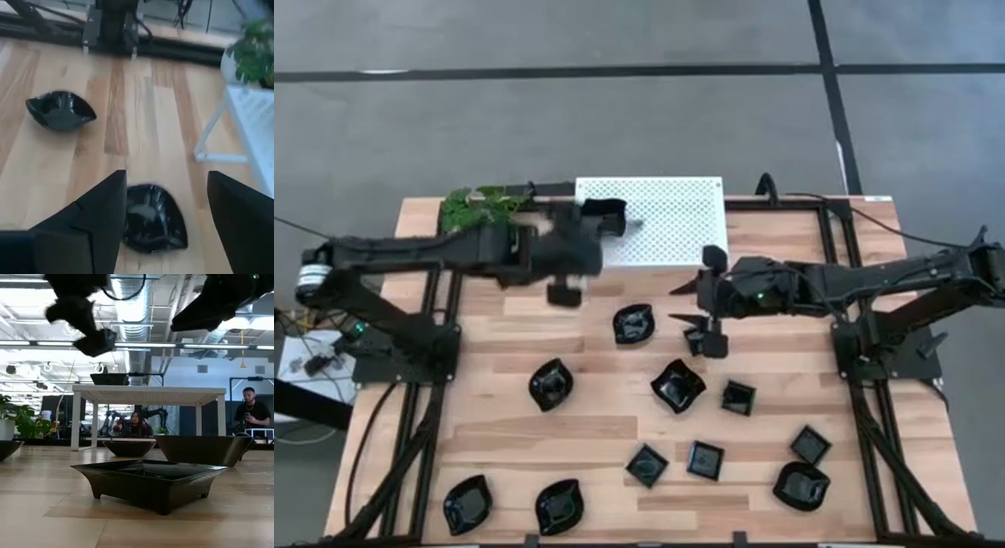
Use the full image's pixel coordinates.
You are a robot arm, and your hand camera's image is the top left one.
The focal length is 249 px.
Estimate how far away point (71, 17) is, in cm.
61.0
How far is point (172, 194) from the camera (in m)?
0.354
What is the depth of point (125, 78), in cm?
51.3
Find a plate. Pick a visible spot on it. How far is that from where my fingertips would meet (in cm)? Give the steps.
Where the fingertips would meet: pixel (167, 180), depth ≈ 10.9 cm
Plate: pixel (151, 216), depth ≈ 30.2 cm
Forward = object depth - fingertip depth = 30.2 - 10.9 = 19.3 cm
Right of the fingertips ≈ -0.1 cm
Down from the fingertips ≈ 7.7 cm
Straight-line distance = √(forward² + right² + down²) = √(19.3² + (-0.1)² + 7.7²) = 20.8 cm
